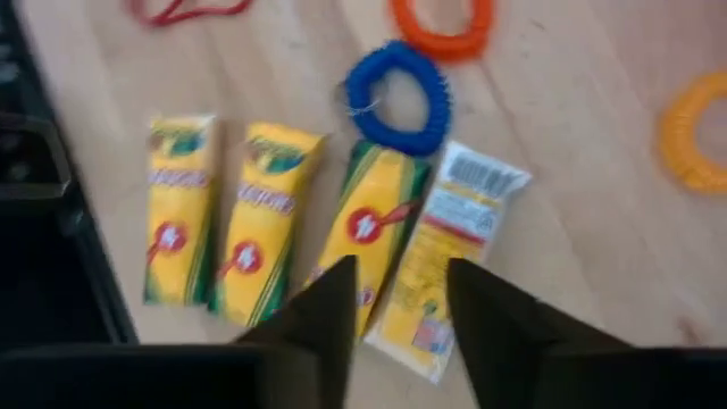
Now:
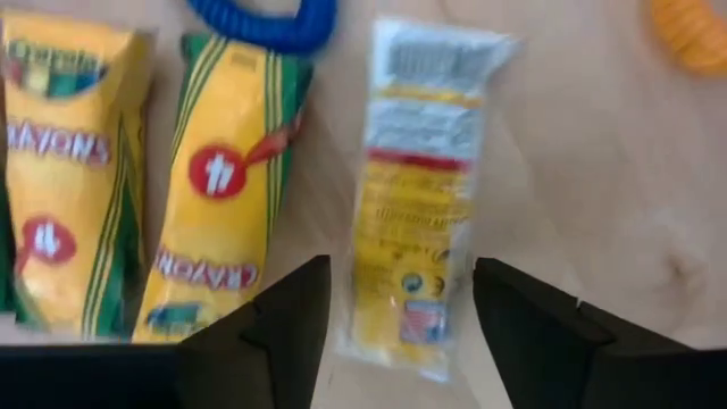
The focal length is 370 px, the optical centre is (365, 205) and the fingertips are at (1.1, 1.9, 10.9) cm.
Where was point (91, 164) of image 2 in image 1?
[282, 213]
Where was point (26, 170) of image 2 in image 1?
[244, 214]
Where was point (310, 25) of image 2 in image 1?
[429, 139]
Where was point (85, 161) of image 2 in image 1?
[280, 211]
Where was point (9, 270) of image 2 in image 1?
[210, 275]
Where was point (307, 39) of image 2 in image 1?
[425, 147]
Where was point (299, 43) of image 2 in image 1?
[420, 150]
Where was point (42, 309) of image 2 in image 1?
[229, 303]
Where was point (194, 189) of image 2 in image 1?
[348, 234]
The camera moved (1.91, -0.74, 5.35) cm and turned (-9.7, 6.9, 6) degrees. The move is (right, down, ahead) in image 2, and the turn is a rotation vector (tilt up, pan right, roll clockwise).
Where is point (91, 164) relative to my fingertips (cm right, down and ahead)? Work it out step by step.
Same point in image 1: (282, 213)
Lens distortion: small
Corrected for the turn = (282, 213) rotated by (9.7, -6.9, -6) degrees = (231, 161)
Disparity in x = 231 − 91 = 140 px
Pixels from centre = 231 − 365 = -134 px
Depth = (focal length × move right − pixels from centre × move ahead) / disparity = (370 × 1.91 − (-134) × 5.35) / 140 = (706.7 − (-716.9)) / 140 = 1423.6 / 140 = 10.2 cm
Right of the camera = (x − centre x) × depth / focal length = (91 − 365) × 10.2 / 370 = -7.6 cm
Down from the camera = (y − centre y) × depth / focal length = (164 − 205) × 10.2 / 370 = -1.1 cm
From the fingertips = (right, down, depth) − fingertips = (-7.6, -1.1, 10.2) − (1.1, 1.9, 10.9) = (-8.7, -3.0, -0.7) cm
Between the fingers? no
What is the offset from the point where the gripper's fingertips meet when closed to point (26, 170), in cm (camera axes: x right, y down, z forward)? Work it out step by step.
Same point in image 1: (244, 214)
Lens distortion: small
Corrected for the turn = (244, 214) rotated by (9.7, -6.9, -6) degrees = (190, 166)
Disparity in x = 190 − 26 = 164 px
Pixels from centre = 190 − 365 = -175 px
Depth = (focal length × move right − pixels from centre × move ahead) / disparity = (370 × 1.91 − (-175) × 5.35) / 164 = (706.7 − (-936.25)) / 164 = 1642.95 / 164 = 10.0 cm
Right of the camera = (x − centre x) × depth / focal length = (26 − 365) × 10.0 / 370 = -9.2 cm
Down from the camera = (y − centre y) × depth / focal length = (170 − 205) × 10.0 / 370 = -0.9 cm
From the fingertips = (right, down, depth) − fingertips = (-9.2, -0.9, 10.0) − (1.1, 1.9, 10.9) = (-10.3, -2.8, -0.9) cm
Between the fingers? no
